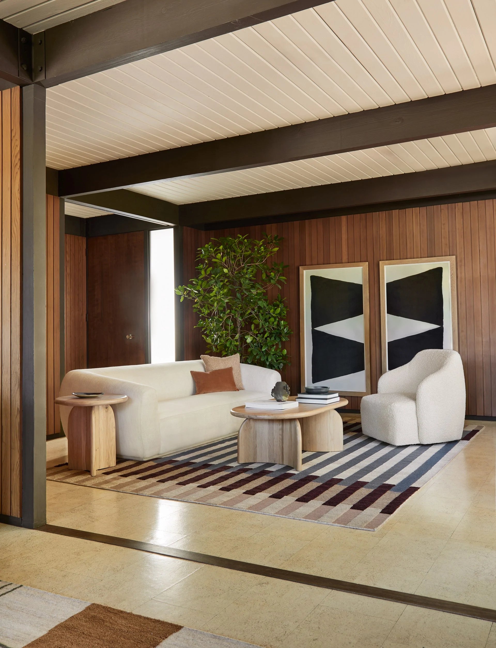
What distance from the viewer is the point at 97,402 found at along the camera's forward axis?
417cm

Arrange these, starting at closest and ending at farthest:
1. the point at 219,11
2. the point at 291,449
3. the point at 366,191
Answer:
the point at 219,11, the point at 291,449, the point at 366,191

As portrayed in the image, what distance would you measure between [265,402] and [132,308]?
3.83m

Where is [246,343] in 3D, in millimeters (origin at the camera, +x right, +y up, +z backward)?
(-15, -245, -7312)

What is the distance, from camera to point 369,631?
1947 millimetres

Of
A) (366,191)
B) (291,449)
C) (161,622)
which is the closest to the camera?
(161,622)

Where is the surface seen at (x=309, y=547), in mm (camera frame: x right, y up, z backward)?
(298, -1077, -2736)

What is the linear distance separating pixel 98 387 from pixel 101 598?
2.67m

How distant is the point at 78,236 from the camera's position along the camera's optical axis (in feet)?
26.9

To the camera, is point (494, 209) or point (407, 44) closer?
point (407, 44)

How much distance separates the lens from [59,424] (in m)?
5.96

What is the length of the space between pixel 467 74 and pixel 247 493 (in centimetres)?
297

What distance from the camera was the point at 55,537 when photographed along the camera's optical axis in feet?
9.56

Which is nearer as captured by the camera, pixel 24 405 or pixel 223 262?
pixel 24 405

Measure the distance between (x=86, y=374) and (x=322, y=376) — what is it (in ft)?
10.9

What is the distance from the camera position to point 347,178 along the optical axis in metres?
6.13

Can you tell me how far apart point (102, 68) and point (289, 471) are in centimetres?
292

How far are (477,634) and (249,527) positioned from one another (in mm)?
1337

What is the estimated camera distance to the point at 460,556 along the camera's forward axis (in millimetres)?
2592

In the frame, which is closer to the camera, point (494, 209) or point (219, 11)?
point (219, 11)

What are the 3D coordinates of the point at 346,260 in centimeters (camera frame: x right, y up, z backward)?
(124, 80, -714)

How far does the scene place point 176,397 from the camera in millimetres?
5719

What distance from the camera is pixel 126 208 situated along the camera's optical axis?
646cm
